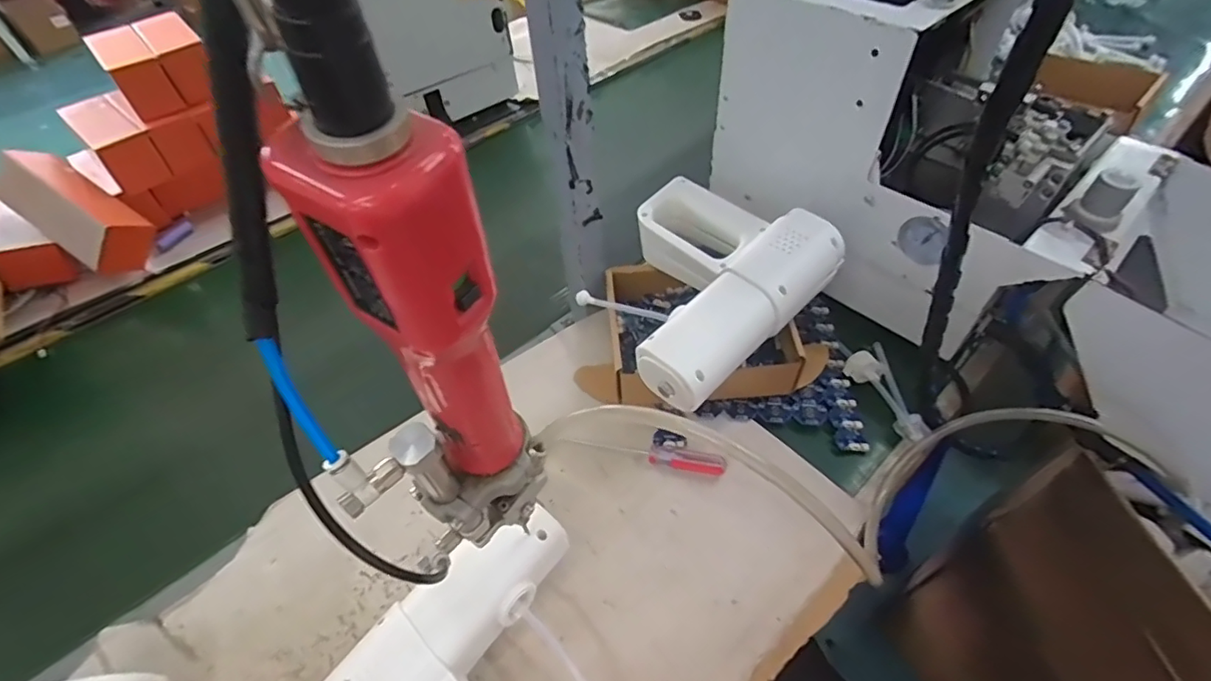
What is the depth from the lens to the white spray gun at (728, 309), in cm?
49.6
